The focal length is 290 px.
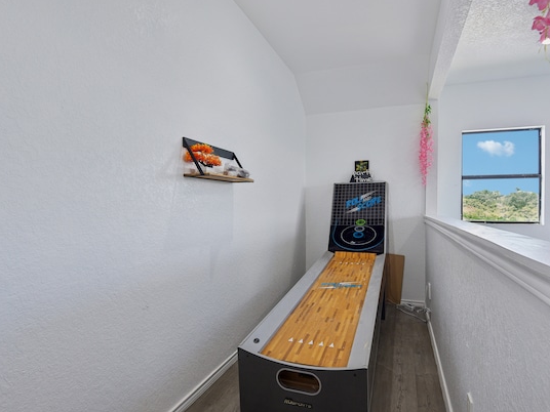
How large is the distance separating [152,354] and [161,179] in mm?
913

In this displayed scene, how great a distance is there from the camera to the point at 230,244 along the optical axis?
2247 millimetres

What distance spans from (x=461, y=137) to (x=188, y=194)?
388 cm

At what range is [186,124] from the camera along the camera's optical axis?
1809mm

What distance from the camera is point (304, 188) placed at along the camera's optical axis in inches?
157

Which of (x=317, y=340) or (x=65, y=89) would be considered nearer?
(x=65, y=89)

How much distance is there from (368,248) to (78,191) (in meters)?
2.84

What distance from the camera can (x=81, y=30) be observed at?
48.2 inches

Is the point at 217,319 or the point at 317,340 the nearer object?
the point at 317,340

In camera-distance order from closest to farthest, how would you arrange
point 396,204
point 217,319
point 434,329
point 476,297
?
1. point 476,297
2. point 217,319
3. point 434,329
4. point 396,204

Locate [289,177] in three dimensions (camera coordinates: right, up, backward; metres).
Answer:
(0.18, 0.33, -3.46)

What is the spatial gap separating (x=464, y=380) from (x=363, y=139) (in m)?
2.92

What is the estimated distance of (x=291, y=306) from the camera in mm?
2025

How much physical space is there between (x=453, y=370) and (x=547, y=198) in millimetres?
3360

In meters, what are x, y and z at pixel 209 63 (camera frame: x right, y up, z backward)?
(-0.44, 0.98, -2.03)

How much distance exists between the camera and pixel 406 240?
141 inches

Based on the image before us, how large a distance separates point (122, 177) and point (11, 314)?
644mm

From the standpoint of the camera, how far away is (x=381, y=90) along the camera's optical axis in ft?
11.3

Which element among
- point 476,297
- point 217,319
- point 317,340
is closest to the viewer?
point 476,297

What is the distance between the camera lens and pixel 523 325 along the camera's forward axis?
759mm

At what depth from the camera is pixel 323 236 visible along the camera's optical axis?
3.97m

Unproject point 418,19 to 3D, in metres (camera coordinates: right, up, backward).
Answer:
(1.21, 1.57, -2.43)
